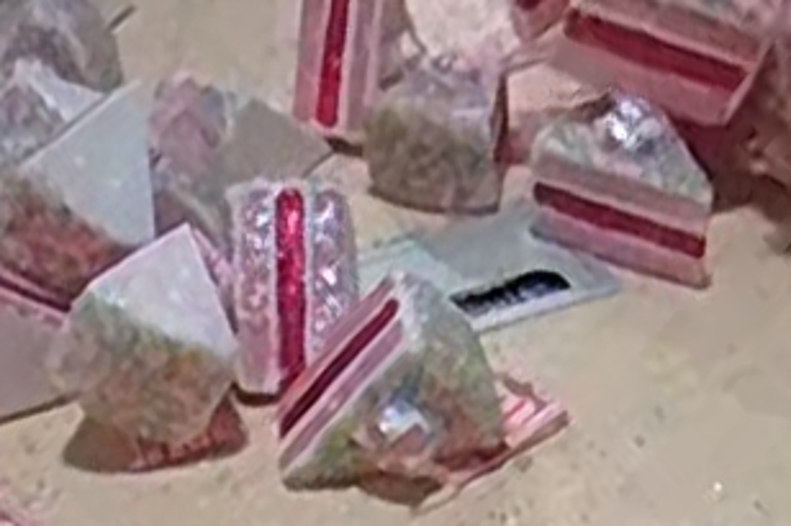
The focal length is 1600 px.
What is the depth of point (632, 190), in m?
0.696
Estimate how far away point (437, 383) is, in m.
0.591
